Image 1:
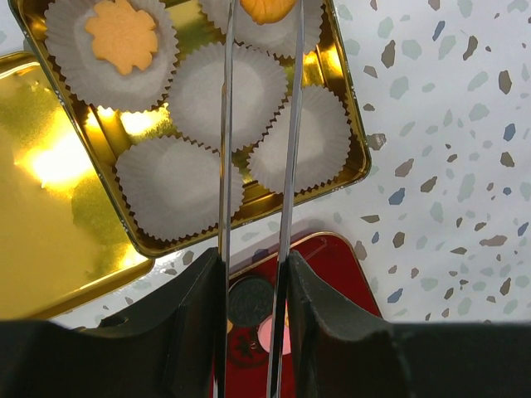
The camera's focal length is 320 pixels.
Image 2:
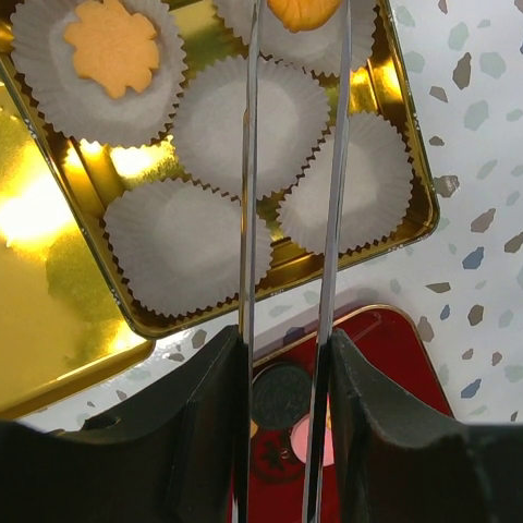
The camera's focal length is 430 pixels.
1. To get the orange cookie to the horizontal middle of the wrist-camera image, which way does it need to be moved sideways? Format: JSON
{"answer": "right"}
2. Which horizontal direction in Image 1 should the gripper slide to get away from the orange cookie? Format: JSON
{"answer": "right"}
